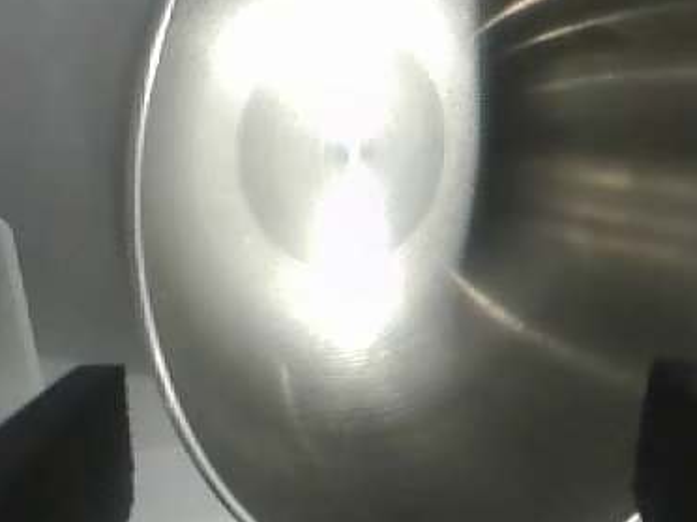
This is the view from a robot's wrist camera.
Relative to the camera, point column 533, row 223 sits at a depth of 0.340 meters.
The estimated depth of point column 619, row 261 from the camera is 0.326 meters.
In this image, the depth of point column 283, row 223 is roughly 0.312 meters.
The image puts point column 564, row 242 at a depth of 0.335 meters.
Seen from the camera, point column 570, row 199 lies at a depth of 0.334 meters.
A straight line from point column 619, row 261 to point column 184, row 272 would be 0.145 meters long.
